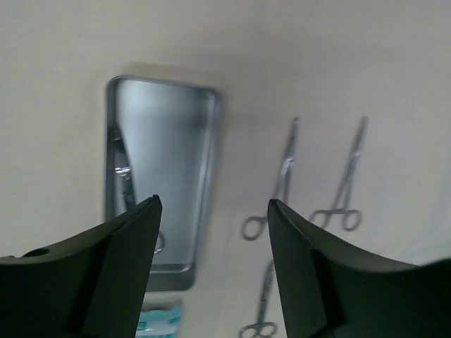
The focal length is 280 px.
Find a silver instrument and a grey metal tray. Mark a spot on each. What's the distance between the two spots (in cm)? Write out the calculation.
Silver instrument: pixel (345, 188), depth ≈ 31.8 cm
Grey metal tray: pixel (163, 122), depth ≈ 24.3 cm
Offset in the image plane ≈ 20.4 cm
Depth offset = 31.8 - 24.3 = 7.5 cm
Straight-line distance = √(offset in the image plane² + depth offset²) = √(20.4² + 7.5²) = 21.7 cm
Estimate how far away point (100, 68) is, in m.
0.216
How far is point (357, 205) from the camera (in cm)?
33.2
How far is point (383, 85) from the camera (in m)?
0.283
